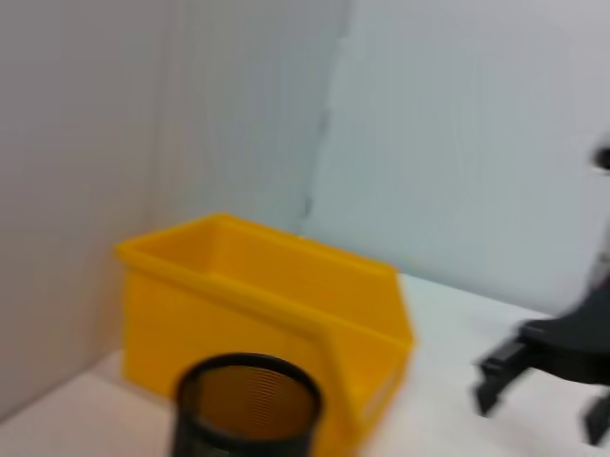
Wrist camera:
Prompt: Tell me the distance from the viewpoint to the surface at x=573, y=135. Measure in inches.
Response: I'd estimate 28.7 inches.

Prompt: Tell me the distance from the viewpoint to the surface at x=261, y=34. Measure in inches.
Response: I'd estimate 23.8 inches.

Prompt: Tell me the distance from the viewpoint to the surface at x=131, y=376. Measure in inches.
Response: I'd estimate 19.1 inches.

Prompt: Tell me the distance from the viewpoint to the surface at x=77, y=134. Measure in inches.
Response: I'd estimate 16.0 inches.

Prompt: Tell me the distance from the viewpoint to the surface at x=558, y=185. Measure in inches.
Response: I'd estimate 29.4 inches.

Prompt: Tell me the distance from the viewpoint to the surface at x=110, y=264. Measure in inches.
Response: I'd estimate 18.9 inches.

